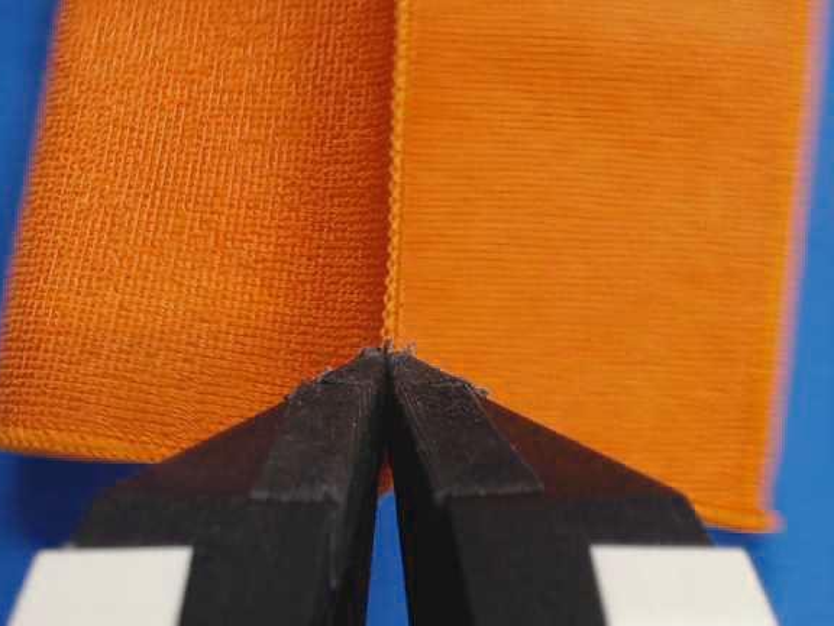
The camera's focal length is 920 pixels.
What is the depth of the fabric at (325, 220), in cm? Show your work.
True span ≈ 17.2 cm
Edge pixels: (28, 191), (795, 266)
Span in the image = √((795 − 28)² + (266 − 191)²) = 771 px
Depth = focal length × true span / span in the image = 920 × 17.2 / 771 = 20.5 cm
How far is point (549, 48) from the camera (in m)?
0.212
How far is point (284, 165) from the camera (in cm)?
19.8
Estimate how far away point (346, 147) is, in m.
0.199
